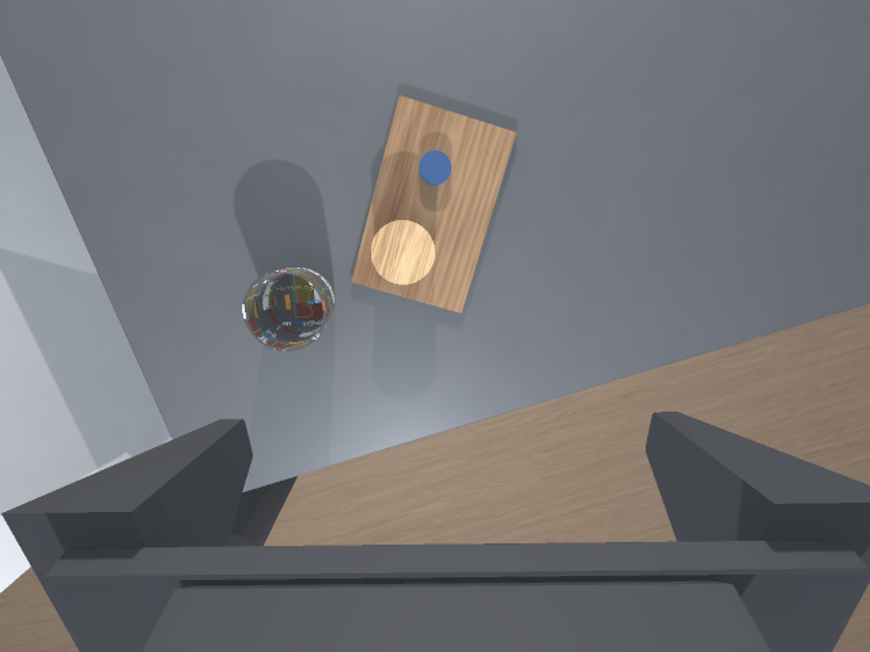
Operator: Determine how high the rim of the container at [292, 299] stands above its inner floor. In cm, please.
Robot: 6 cm
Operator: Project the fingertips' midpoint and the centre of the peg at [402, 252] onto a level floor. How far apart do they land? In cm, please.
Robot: 4 cm
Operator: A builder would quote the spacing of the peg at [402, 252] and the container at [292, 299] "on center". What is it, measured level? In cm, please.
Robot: 11 cm
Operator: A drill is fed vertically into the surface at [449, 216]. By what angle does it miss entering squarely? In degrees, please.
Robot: 0 degrees
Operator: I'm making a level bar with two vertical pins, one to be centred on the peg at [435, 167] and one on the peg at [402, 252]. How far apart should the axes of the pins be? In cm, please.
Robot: 8 cm
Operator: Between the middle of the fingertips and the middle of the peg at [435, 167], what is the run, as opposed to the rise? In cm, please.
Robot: 10 cm
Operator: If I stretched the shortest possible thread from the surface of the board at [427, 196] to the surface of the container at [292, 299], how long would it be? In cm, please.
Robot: 2 cm
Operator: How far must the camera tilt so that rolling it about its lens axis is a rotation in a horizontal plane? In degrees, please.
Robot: 11 degrees
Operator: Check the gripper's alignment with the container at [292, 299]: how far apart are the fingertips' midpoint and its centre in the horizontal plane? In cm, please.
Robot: 12 cm
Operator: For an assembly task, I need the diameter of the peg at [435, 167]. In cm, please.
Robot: 3 cm
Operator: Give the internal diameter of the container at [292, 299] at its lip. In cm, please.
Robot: 6 cm
